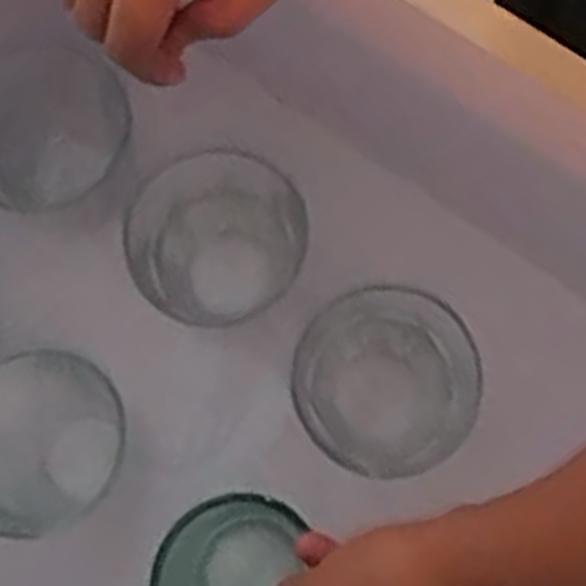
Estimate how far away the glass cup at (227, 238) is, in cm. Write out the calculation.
Opposite edges: (124, 237), (308, 237)
Real size ≈ 9.5 cm
Apparent size = 308 - 124 = 184 px
Focal length ≈ 1070 px
Depth = focal length · real size / apparent size = 1070 · 9.5 / 184 = 55.2 cm
